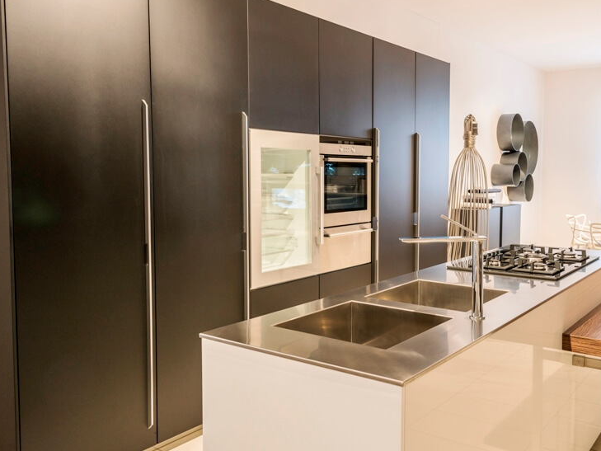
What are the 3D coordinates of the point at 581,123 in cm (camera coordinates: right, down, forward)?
(398, -145, 830)

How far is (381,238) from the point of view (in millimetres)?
4293

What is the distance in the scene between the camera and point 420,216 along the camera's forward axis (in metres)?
4.72

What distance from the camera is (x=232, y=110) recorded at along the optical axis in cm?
312

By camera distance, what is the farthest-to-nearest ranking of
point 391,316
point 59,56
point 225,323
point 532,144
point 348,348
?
point 532,144
point 225,323
point 59,56
point 391,316
point 348,348

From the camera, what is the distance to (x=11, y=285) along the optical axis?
7.38 feet

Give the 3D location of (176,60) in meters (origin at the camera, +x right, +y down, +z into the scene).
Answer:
(-0.59, -0.78, 2.83)

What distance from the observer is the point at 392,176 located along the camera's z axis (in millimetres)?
4399

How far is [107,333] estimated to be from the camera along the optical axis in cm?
259

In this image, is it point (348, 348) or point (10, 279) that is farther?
point (10, 279)

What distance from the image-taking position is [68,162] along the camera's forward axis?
7.91ft

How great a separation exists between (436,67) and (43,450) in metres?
4.02

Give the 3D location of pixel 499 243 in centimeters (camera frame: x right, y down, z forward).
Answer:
(197, 18, 581)

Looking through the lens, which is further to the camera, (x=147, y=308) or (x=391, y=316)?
(x=147, y=308)

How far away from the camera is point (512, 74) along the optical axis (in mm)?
7468

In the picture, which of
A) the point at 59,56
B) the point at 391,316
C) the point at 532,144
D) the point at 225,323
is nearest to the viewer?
the point at 391,316

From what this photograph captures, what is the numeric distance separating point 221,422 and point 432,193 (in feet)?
11.7

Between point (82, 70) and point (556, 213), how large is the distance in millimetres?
7661

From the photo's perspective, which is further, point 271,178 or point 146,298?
point 271,178

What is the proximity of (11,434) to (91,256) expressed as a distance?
75 cm

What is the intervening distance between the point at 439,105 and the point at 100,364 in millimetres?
3518

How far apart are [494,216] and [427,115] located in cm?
150

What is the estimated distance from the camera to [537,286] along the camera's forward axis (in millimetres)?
2264
